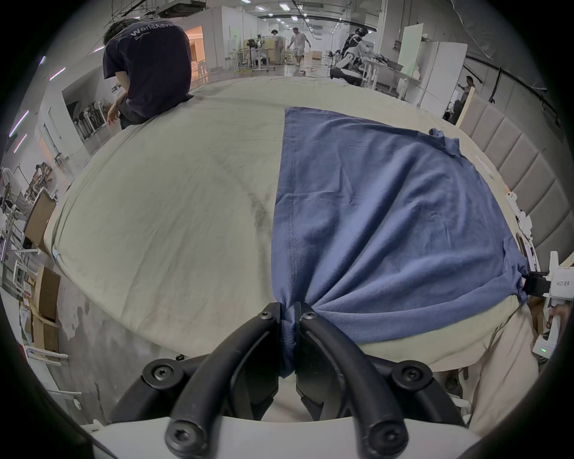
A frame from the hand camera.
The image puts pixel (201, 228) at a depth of 0.17 m.
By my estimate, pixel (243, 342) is 0.06 m from the camera.
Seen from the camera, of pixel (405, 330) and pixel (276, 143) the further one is pixel (276, 143).
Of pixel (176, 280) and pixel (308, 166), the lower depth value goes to pixel (176, 280).
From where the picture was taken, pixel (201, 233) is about 0.17 m away.
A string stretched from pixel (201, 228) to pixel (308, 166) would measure 0.16 m.
